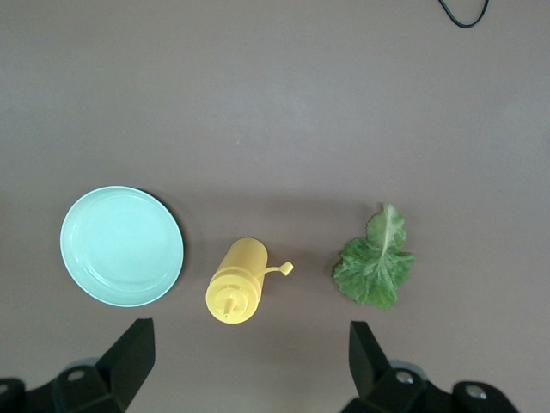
Turning the picture a quarter turn counterclockwise, is the lettuce leaf then below or above the yellow plastic squeeze bottle located at (234, 292)?
Above

Suppose the frame were flipped horizontally; would the yellow plastic squeeze bottle located at (234, 292) then be rightward of the lettuce leaf?
Yes

